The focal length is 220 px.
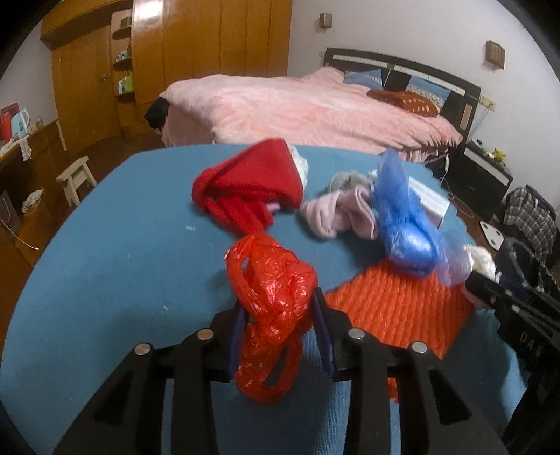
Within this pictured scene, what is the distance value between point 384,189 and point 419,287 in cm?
8.5

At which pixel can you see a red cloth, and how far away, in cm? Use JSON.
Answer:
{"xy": [249, 186], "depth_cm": 18.3}

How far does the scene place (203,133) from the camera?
57.8 cm

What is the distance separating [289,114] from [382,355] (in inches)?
22.64

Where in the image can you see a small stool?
(75, 179)

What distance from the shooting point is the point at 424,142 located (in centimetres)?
81.1

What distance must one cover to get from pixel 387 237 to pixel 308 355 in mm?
99

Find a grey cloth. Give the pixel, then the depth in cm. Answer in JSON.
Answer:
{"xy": [345, 180], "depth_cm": 20.1}

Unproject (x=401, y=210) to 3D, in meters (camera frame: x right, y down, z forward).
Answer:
(0.091, -0.021, 0.142)

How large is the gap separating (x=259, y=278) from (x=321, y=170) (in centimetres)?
23.3

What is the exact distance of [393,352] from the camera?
6.6 cm

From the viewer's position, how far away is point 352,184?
194 millimetres

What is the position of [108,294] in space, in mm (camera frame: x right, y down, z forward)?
(-145, 47, 133)

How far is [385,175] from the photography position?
15.4 centimetres

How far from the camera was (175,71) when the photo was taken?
1.864m

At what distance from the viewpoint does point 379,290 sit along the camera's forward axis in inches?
5.56

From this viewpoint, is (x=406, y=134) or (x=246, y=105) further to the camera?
(x=406, y=134)

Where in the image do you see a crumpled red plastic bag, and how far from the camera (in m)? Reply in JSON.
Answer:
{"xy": [271, 294], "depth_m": 0.099}

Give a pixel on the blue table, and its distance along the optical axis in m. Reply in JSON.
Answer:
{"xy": [123, 263], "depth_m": 0.158}

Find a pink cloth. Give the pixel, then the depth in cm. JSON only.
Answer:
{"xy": [336, 214], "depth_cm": 17.7}

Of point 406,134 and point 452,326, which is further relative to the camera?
point 406,134

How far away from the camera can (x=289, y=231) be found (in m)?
0.199

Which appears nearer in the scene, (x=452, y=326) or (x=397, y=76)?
(x=452, y=326)
